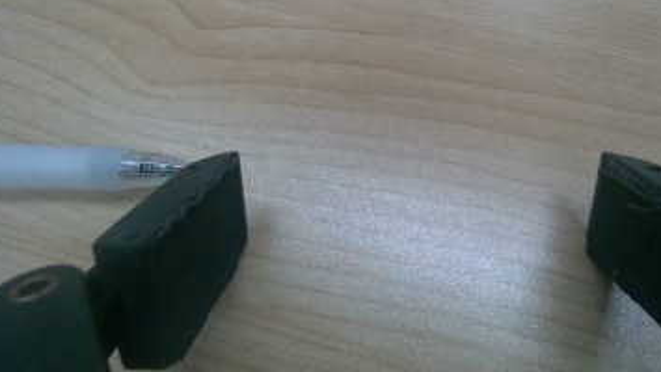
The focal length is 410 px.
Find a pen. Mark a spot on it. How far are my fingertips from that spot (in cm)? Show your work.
Where the fingertips would meet: pixel (413, 171), depth ≈ 11.2 cm
Pen: pixel (75, 168), depth ≈ 10.0 cm
Ahead = object depth - fingertip depth = 10.0 - 11.2 = -1.2 cm
Right of the fingertips ≈ -8.5 cm
Down from the fingertips ≈ -0.2 cm
Distance = √(ahead² + right² + down²) = √((-1.2)² + (-8.5)² + (-0.2)²) = 8.6 cm
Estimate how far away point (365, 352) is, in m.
0.090
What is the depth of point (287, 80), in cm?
12.4
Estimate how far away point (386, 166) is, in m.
0.111
